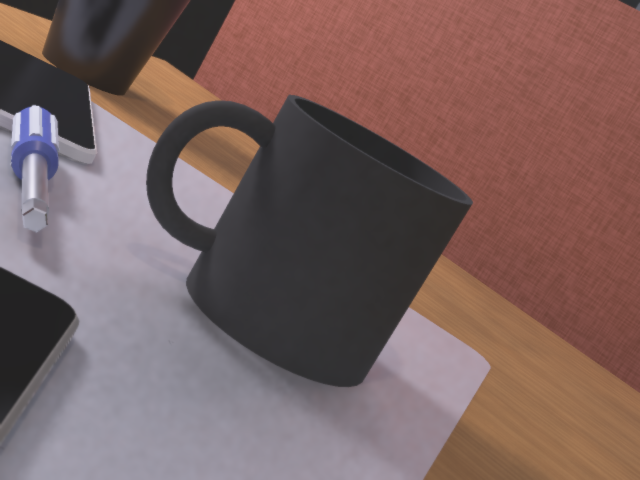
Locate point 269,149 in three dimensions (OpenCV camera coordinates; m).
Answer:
(-0.019, -0.034, 0.380)

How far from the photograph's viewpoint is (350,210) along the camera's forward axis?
35.9 cm

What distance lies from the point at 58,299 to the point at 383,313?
0.13 meters

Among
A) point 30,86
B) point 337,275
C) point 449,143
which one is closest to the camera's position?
point 337,275

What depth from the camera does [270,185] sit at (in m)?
0.37

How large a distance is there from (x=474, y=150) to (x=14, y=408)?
0.63 meters

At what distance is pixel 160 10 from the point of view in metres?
0.63

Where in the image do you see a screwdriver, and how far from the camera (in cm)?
[34,162], 39.2 cm

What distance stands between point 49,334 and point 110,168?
22.5 cm

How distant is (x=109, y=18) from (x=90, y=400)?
1.308ft

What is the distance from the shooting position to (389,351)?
1.525 ft

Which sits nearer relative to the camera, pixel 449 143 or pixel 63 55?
pixel 63 55

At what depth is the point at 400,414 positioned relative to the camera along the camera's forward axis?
397 millimetres

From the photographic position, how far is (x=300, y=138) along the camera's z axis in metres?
0.37

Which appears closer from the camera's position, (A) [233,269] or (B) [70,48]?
(A) [233,269]

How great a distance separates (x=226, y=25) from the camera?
3.123 ft

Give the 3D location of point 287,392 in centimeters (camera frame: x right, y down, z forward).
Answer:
(-1.2, 5.4, 35.6)

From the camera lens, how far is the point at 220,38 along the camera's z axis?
95.4 cm
